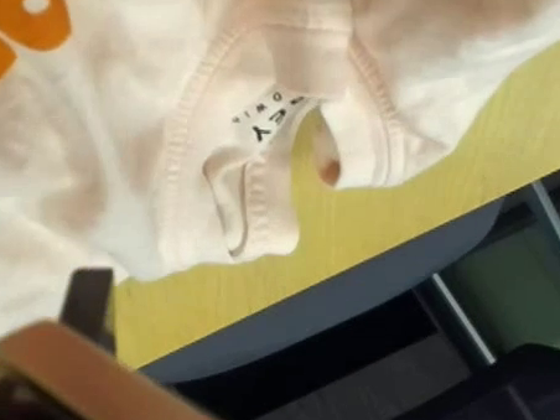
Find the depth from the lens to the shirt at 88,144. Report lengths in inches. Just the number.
8.5
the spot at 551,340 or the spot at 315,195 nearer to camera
spot at 315,195
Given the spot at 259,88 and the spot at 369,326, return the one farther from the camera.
spot at 369,326
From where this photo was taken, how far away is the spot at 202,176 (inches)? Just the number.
9.9
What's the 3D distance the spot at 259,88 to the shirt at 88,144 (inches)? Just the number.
2.0
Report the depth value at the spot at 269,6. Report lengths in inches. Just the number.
9.0
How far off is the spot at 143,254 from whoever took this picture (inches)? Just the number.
9.7
